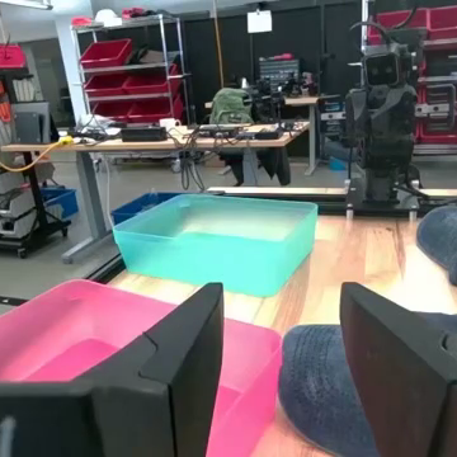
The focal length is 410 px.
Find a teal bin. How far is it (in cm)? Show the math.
Location: (172, 240)
Edges: (115, 236), (309, 251)
Span in pixels = sqrt((309 - 115)**2 + (251 - 236)**2) = 195 px
True span ~ 28.5 cm
Distance = focal length * true span / span in pixels = 410 * 28.5 / 195 = 59.9 cm
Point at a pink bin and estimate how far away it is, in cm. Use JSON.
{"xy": [38, 347], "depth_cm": 40.5}
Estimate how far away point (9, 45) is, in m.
2.502
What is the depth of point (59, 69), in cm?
482.5
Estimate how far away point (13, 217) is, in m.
2.745
